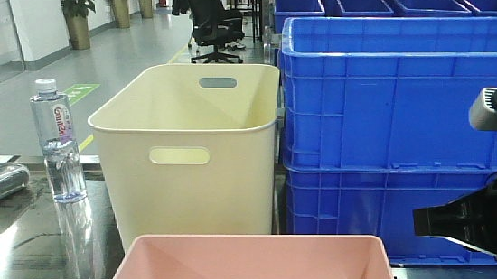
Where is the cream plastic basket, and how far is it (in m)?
(181, 152), 0.947 m
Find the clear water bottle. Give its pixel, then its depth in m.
(50, 107), 0.809 m
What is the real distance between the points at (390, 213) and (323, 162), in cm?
12.9
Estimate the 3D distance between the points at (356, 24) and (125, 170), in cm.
49.8
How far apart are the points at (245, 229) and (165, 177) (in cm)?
13.4
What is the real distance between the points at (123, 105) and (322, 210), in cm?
36.5
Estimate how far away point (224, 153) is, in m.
0.58
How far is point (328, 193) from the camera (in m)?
0.64
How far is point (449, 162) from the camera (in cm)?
61.6
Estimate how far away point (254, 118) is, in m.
0.93
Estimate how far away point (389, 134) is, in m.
0.59
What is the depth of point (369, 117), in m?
0.59
